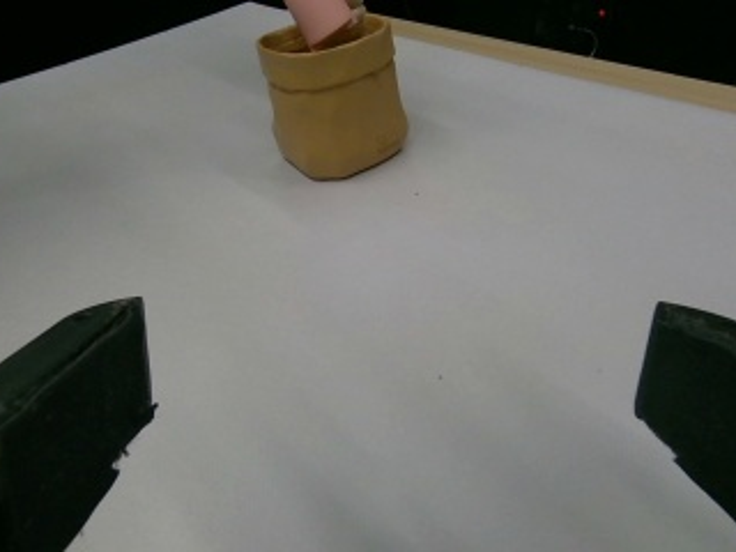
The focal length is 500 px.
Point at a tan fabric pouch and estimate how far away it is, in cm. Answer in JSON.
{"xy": [341, 120], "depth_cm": 28.0}
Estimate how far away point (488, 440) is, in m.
0.174
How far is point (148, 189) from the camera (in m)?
0.324
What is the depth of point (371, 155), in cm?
30.3
